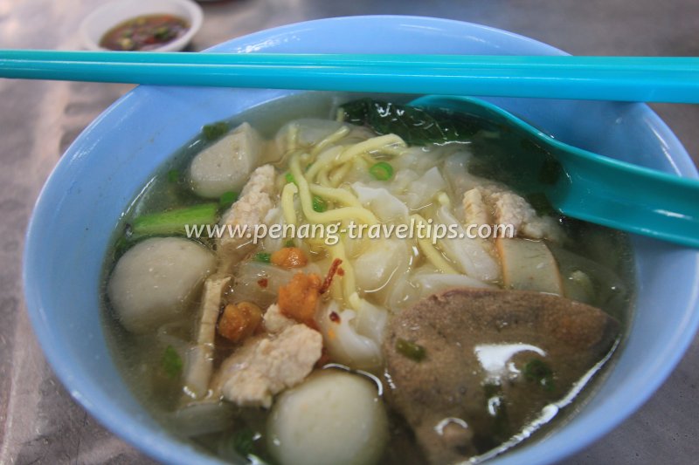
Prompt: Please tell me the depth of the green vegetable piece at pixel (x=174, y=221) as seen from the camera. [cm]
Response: 20 centimetres

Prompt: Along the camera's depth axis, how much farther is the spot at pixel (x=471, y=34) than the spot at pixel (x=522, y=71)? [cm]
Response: 4 centimetres

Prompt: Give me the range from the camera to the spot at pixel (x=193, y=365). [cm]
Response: 17 centimetres

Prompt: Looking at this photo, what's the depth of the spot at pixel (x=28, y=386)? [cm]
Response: 20 centimetres

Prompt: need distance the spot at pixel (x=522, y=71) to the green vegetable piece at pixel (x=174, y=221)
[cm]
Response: 11 centimetres

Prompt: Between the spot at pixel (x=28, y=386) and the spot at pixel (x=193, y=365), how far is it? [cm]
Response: 6 centimetres

